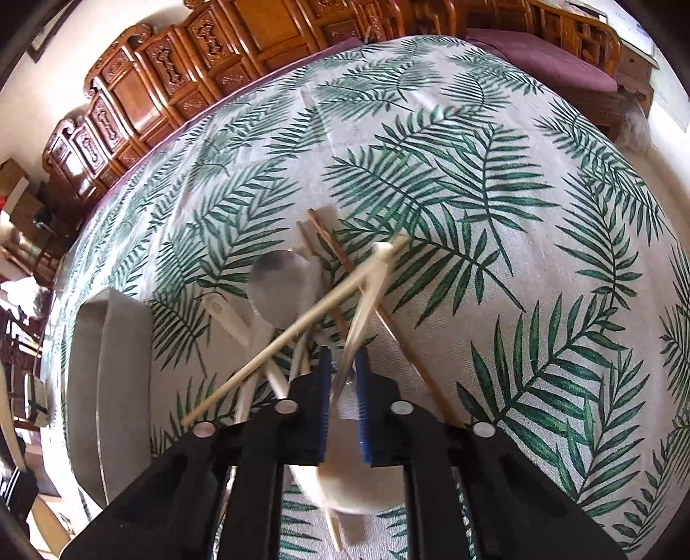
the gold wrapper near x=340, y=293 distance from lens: not in this picture
camera depth of the crossed chopsticks near x=302, y=328: 6 inches
